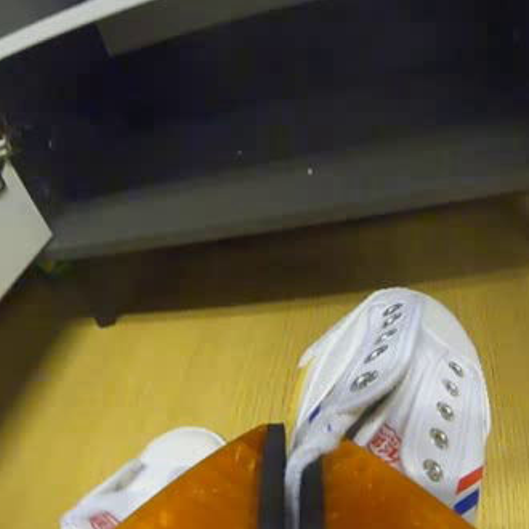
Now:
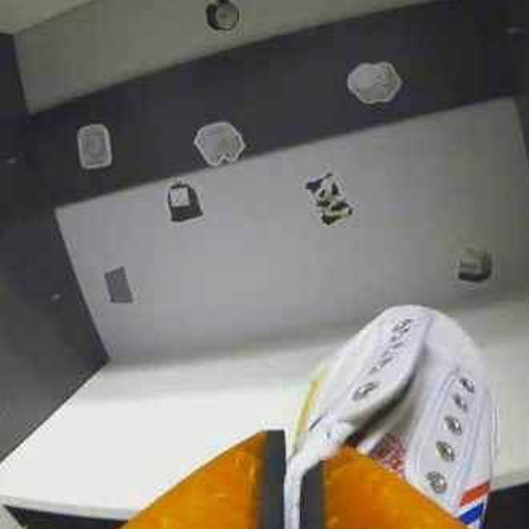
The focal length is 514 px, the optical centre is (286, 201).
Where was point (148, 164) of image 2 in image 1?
out of view
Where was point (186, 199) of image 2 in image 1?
out of view
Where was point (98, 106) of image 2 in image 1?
out of view
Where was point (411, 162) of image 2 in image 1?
out of view
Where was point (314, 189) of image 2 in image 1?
out of view
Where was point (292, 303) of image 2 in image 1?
out of view
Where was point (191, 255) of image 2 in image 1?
out of view
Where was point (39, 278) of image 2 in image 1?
out of view
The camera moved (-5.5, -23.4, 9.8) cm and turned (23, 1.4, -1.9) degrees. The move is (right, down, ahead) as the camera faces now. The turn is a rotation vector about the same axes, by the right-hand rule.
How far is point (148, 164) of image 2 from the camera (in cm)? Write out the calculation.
Match in image 1: out of view, so can't triangulate
Depth ≈ 52.5 cm
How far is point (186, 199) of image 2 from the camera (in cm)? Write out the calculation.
Match in image 1: out of view, so can't triangulate
Depth ≈ 52.7 cm
